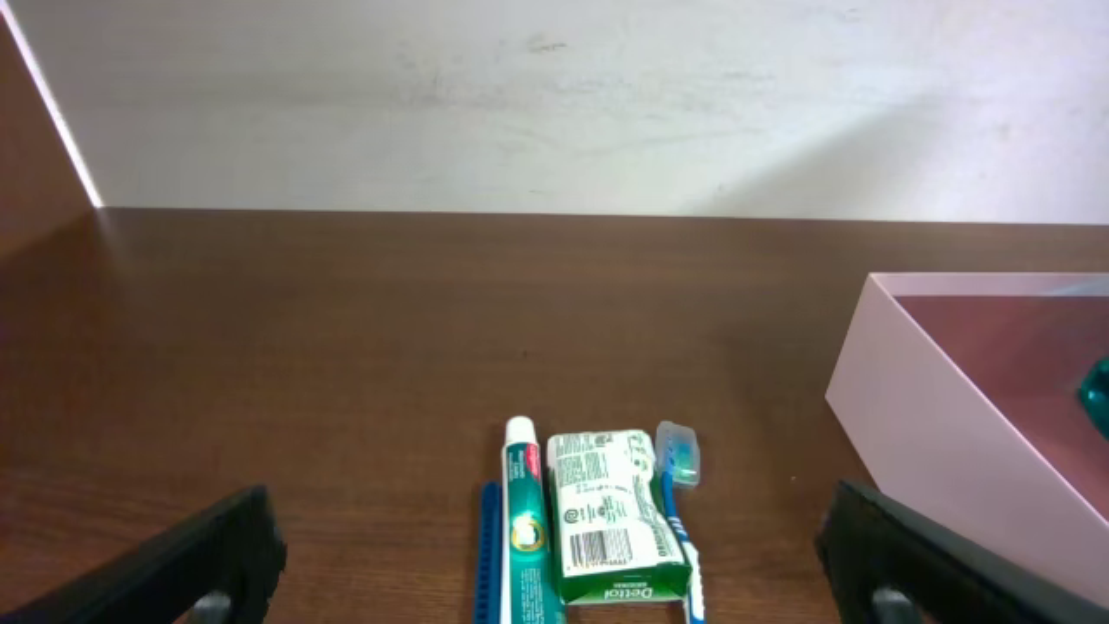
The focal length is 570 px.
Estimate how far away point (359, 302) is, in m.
0.468
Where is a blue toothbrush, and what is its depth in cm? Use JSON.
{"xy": [676, 439], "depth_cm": 32.0}
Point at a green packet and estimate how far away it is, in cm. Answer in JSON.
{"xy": [621, 564], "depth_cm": 23.4}
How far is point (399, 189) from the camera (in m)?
0.616
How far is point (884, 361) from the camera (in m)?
0.303
